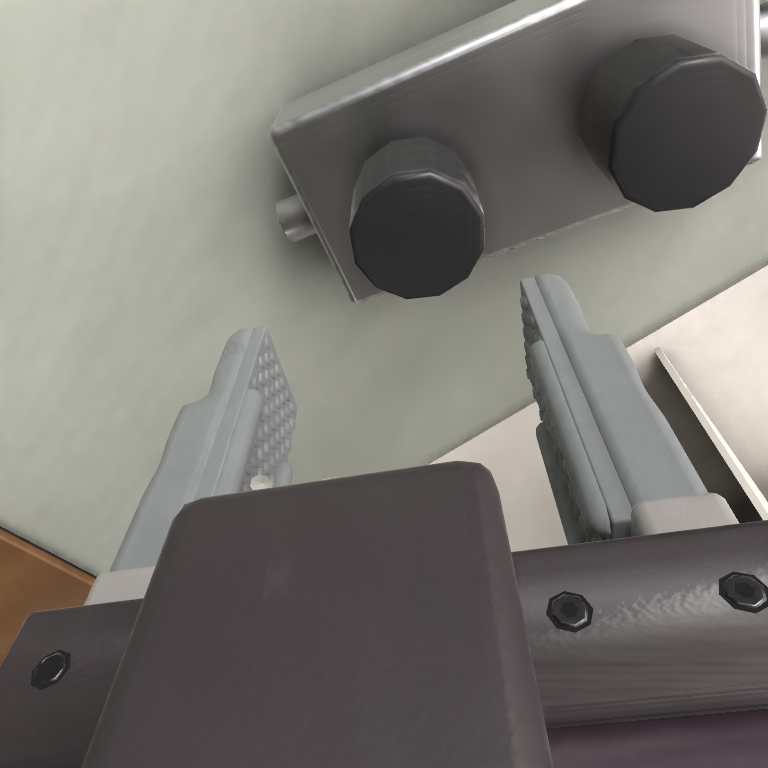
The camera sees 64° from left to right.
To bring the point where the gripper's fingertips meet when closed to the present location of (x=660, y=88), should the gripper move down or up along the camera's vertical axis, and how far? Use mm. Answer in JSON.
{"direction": "up", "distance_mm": 73}

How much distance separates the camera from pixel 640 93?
170 millimetres

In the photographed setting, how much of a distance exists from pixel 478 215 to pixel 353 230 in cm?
4.0

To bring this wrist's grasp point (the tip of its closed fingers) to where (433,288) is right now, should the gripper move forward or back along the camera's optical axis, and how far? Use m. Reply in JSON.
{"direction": "forward", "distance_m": 0.050}

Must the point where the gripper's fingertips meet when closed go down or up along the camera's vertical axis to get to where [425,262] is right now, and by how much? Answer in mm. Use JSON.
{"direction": "up", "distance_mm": 31}

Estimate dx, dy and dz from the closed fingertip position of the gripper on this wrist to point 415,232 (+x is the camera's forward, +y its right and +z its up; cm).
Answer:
(3.7, 0.6, 3.9)

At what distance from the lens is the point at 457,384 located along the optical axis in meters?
0.345

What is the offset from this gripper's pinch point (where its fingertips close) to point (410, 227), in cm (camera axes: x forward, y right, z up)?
(3.6, 0.4, 4.1)

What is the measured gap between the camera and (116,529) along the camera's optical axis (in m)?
0.423

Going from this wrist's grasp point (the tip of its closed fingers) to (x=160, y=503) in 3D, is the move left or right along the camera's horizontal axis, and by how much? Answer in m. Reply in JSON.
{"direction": "left", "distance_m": 0.043}

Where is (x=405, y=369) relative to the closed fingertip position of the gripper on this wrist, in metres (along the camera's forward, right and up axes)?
(0.181, 0.008, -0.001)

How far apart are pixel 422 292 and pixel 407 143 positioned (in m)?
0.051

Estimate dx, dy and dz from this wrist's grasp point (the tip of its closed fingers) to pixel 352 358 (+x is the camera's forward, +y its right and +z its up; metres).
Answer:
(0.176, -0.022, 0.005)

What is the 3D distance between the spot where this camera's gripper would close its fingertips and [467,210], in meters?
0.060

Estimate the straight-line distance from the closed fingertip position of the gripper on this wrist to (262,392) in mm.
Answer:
39

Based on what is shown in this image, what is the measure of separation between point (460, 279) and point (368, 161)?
0.054 metres

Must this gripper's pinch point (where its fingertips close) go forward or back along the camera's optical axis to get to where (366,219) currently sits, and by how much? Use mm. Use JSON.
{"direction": "forward", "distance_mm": 35}

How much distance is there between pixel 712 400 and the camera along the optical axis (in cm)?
34.8

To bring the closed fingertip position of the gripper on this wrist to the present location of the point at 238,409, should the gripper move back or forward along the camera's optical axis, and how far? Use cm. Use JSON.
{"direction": "back", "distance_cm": 3.2}

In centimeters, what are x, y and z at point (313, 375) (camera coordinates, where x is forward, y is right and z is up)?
(34.1, -4.0, 0.5)
